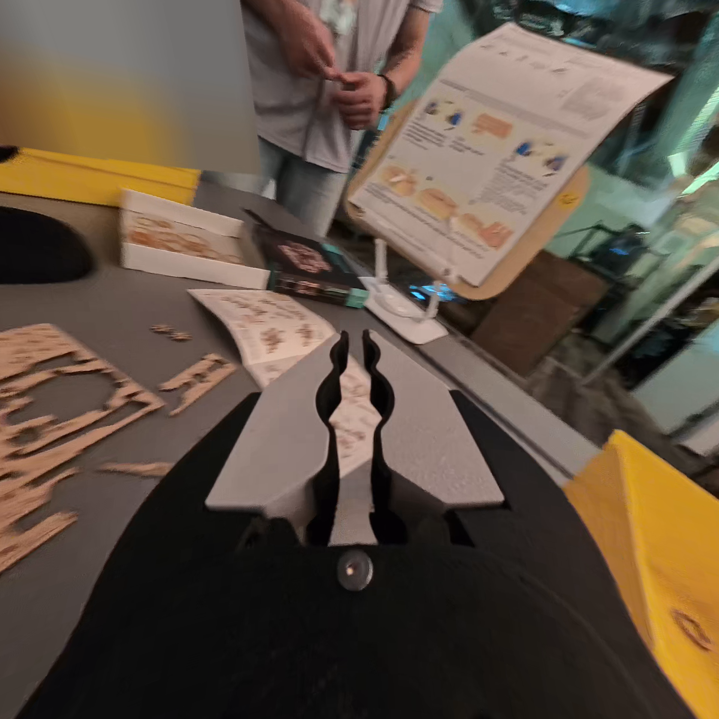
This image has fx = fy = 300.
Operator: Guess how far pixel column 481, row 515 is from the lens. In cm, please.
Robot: Roughly 6.2 centimetres
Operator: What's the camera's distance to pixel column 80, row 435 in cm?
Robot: Roughly 20.5 centimetres
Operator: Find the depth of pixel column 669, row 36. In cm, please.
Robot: Roughly 274.4 centimetres
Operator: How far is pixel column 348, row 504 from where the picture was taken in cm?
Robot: Roughly 25.1 centimetres
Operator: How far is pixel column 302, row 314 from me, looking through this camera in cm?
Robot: Roughly 42.5 centimetres
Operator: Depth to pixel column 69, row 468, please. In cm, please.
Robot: Roughly 18.6 centimetres
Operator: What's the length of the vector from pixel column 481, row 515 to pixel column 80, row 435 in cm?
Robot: Roughly 25.9 centimetres
